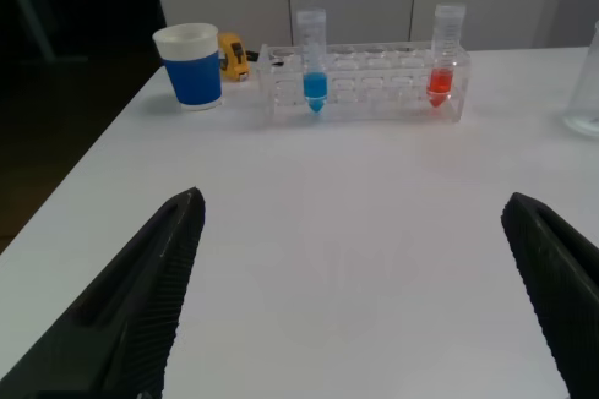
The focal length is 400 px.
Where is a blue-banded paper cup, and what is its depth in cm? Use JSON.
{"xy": [185, 42], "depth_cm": 45.9}
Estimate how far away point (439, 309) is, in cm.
26.5
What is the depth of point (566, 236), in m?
0.092
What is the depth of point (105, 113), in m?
2.261
